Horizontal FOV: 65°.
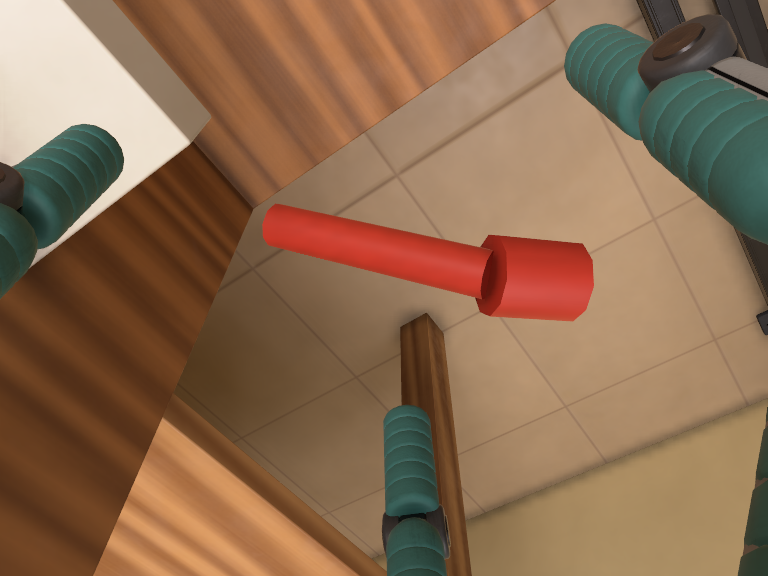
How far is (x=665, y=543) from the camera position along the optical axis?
4.339 feet

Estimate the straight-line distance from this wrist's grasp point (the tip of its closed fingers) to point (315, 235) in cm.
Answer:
4.1

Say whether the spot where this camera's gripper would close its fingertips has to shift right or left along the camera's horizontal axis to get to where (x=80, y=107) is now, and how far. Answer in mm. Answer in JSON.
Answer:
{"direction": "left", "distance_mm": 142}

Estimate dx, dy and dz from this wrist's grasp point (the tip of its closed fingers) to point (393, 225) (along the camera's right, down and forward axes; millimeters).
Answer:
(24, -108, 1016)

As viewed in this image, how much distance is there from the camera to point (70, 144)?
0.443ft

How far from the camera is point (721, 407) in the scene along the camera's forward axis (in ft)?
4.72

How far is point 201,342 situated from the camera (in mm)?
1348

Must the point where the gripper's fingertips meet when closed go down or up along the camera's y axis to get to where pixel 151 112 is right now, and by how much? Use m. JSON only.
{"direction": "up", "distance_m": 0.071}

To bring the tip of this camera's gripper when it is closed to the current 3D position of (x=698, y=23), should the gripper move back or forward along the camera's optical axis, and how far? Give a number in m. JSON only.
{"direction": "back", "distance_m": 0.066}

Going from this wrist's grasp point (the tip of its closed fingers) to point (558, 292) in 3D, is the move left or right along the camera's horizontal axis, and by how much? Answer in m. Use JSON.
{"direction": "right", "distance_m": 0.057}

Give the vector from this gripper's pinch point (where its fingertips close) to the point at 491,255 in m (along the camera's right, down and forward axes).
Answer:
(0.038, 0.005, 0.017)

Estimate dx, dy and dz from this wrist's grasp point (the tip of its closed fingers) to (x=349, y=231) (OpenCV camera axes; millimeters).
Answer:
(-6, -4, 33)

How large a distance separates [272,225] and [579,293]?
10.5 centimetres

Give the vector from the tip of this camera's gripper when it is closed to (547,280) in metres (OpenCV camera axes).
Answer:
(0.053, 0.012, 0.011)

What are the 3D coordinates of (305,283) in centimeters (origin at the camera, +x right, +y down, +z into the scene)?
(-16.4, -0.9, 125.9)

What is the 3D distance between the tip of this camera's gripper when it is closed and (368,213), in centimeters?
101.1

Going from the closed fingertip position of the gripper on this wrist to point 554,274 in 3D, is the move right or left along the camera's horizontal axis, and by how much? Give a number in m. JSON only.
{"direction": "right", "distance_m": 0.056}

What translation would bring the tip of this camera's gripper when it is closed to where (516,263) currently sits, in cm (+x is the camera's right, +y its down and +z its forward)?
(4.4, 0.8, 1.0)
